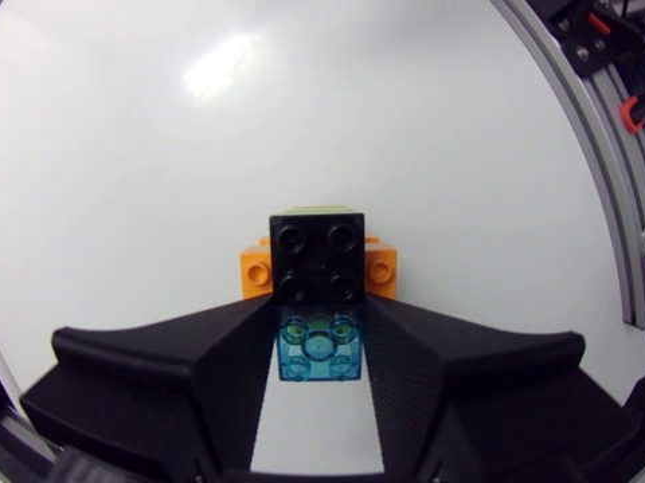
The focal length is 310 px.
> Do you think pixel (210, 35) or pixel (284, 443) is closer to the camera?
pixel (210, 35)
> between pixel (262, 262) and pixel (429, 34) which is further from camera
pixel (429, 34)
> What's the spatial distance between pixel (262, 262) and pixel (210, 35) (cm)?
roughly 22 cm
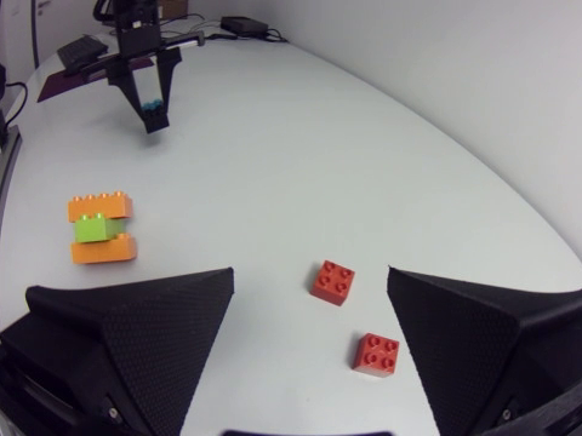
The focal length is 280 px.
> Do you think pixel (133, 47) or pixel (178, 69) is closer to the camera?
pixel (133, 47)
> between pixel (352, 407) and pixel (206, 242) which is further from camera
pixel (206, 242)
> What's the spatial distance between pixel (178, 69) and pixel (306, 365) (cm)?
roughly 68 cm
